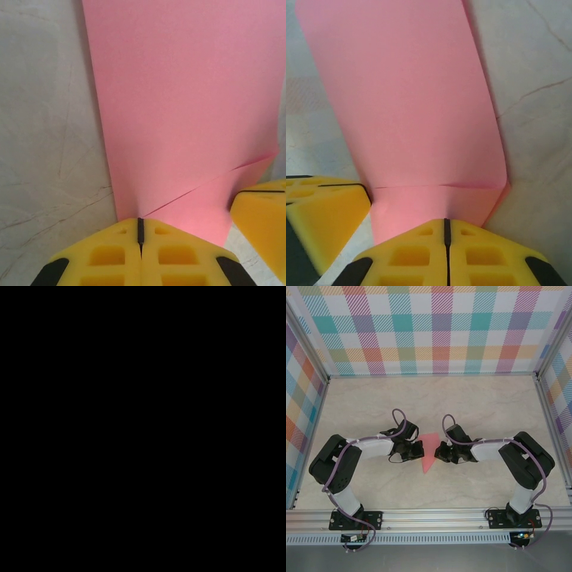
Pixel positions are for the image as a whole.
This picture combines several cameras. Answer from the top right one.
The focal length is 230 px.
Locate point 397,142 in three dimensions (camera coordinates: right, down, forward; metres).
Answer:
(-0.013, 0.000, 0.103)

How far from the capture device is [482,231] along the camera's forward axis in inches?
3.01

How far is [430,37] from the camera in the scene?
75mm

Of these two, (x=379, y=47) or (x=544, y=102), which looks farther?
(x=379, y=47)

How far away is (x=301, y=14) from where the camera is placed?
133mm

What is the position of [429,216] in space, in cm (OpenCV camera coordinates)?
(0.0, 3.1, 10.1)

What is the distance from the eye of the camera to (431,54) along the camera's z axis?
77 millimetres

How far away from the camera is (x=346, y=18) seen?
10.4 cm

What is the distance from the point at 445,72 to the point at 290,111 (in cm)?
16.8

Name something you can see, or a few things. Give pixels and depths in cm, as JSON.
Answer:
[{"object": "paper", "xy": [406, 88], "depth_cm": 9.0}]

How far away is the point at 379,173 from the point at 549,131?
0.087m

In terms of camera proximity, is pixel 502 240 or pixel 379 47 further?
pixel 379 47

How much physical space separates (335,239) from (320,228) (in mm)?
10

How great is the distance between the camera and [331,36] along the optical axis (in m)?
0.118

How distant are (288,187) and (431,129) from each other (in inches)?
3.21

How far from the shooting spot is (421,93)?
0.085m

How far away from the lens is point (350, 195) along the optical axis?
0.390 feet
